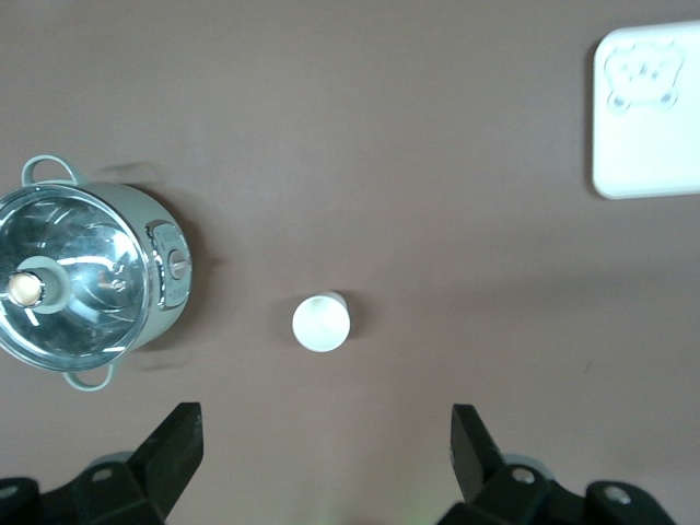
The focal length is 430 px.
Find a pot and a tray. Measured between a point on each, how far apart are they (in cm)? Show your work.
Pot: pixel (165, 268), depth ~ 54.7 cm
Tray: pixel (645, 164), depth ~ 59.3 cm
Gap in the image plane ~ 67.2 cm
Depth gap = 59.3 - 54.7 = 4.6 cm
Straight-line distance = sqrt(gap in the image plane**2 + depth gap**2) = sqrt(67.2**2 + 4.6**2) = 67.4 cm
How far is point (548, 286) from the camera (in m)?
0.630
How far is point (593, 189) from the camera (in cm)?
60.7
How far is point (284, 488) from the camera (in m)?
0.702
